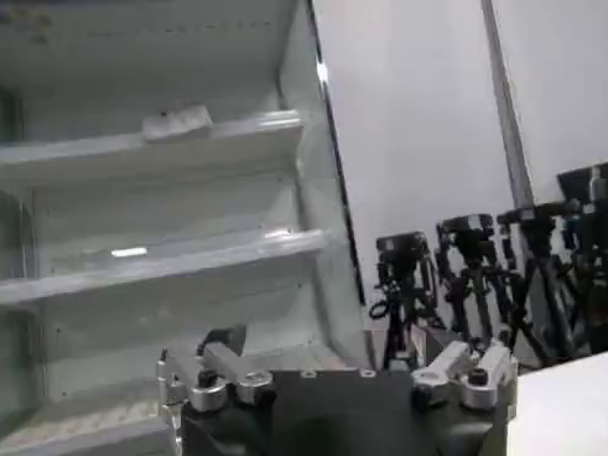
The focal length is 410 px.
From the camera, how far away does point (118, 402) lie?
3.636 ft

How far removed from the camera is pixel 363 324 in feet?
3.172

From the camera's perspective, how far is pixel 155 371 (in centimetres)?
131.2

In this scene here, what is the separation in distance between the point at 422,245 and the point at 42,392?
48.11 inches

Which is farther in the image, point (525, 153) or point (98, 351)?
point (525, 153)

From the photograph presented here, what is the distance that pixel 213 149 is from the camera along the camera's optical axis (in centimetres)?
124.1

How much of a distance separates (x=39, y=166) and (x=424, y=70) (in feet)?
5.186

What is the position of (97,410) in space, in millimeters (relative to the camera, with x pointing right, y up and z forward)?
(-549, -485, 1075)

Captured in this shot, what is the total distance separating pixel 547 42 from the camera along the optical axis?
2.026m

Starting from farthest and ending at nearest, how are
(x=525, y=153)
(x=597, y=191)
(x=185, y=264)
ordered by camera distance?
(x=525, y=153) > (x=597, y=191) > (x=185, y=264)

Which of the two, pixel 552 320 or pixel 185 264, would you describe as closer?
pixel 185 264

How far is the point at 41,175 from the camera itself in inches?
46.23

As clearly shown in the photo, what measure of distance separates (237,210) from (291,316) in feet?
1.383

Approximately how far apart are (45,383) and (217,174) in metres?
0.857

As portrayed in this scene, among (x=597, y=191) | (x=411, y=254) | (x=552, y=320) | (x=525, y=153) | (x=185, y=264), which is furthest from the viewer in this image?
(x=525, y=153)

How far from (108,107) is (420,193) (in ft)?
4.190

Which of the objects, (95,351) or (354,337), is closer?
(354,337)

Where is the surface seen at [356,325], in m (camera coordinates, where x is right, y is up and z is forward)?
(0.131, -0.244, 1.023)

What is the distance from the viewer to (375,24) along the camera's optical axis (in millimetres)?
1846

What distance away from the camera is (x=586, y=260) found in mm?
1372

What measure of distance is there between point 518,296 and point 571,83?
4.079 ft

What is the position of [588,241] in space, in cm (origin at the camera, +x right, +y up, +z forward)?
(102.0, -4.7, 144.5)

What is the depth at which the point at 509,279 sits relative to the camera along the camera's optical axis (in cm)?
152.7
